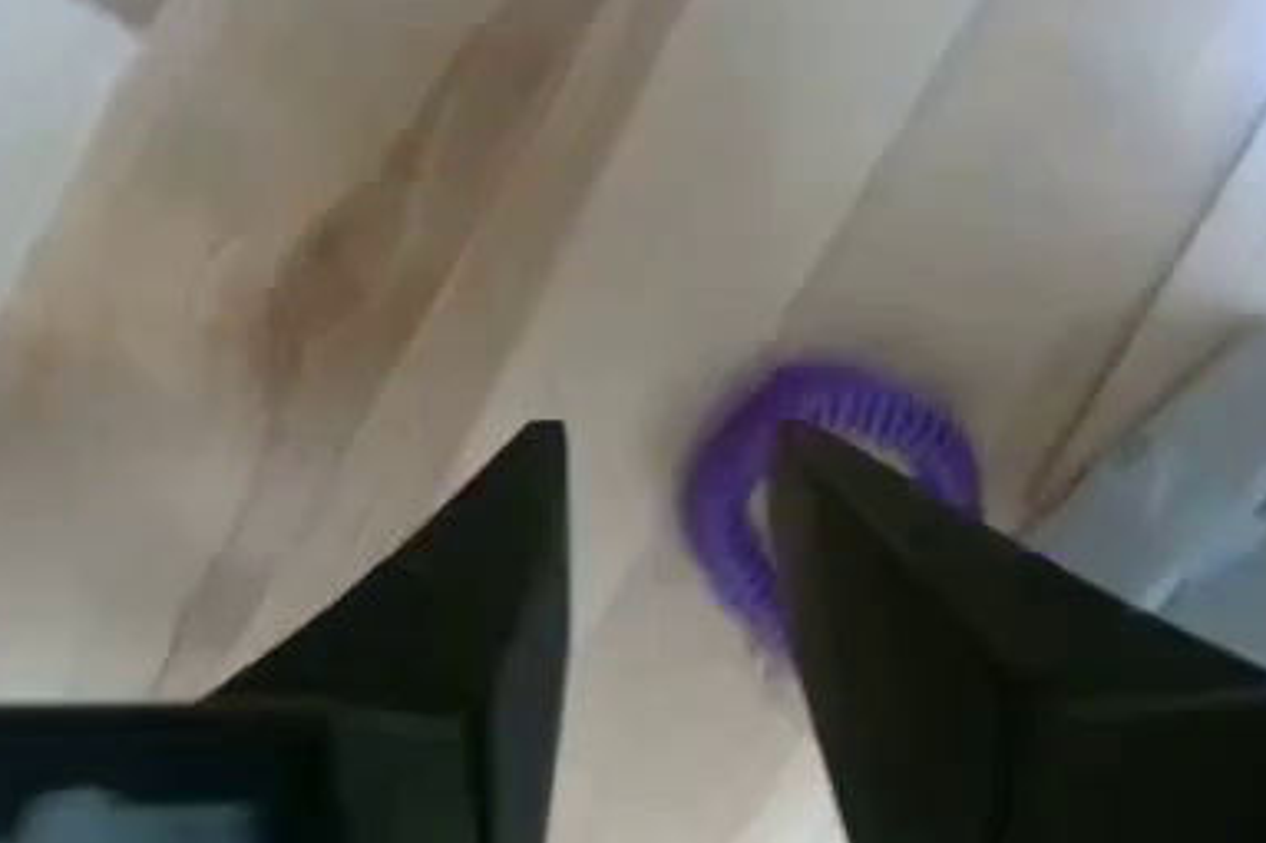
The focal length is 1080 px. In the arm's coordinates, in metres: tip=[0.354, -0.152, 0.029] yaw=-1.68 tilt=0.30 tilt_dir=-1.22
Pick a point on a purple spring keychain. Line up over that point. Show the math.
Purple spring keychain: at (728, 490)
Where the gripper would land: (589, 378)
Gap right in the picture: about 0.020 m
Gap up in the picture: about -0.017 m
Picture right, in the arm's axes = (cos(yaw), sin(yaw)) = (cos(-1.68), sin(-1.68)) = (-0.109, -0.994)
Picture up, in the arm's axes = (-sin(yaw), cos(yaw)) = (0.994, -0.109)
Move = gap right * picture right + gap up * picture up = 0.020 * (-0.109, -0.994) + (-0.017) * (0.994, -0.109) = (-0.019, -0.018) m
Goal = tip + move = (0.354, -0.152) + (-0.019, -0.018) = (0.335, -0.170) m
Distance to move = sqrt((-0.019)^2 + (-0.018)^2) = 0.026 m
Lined up before the move (within 0.02 m)? 0.026 >= 0.02, so no
